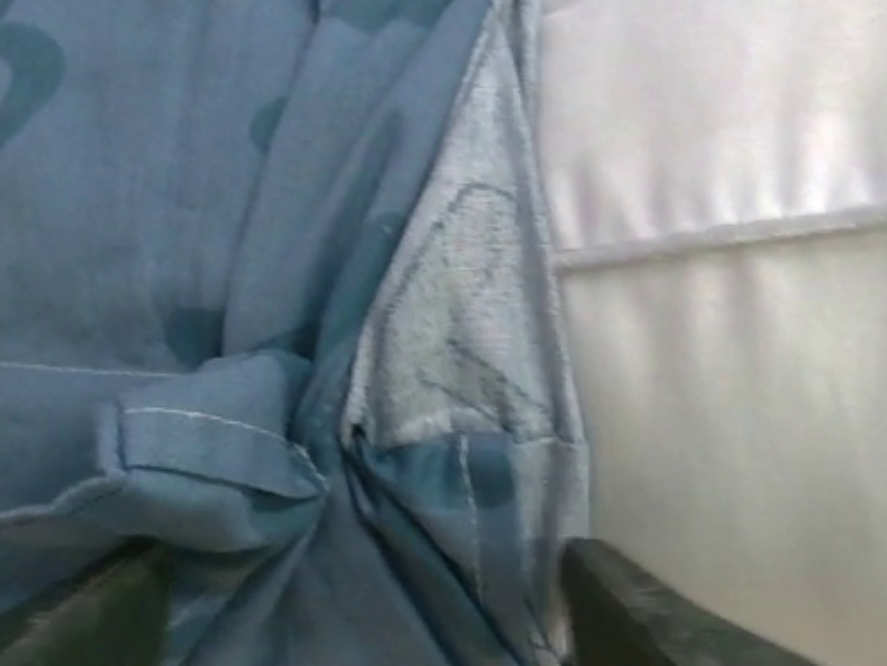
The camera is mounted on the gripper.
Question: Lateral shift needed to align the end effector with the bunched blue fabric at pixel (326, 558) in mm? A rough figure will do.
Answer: Left by 6mm.

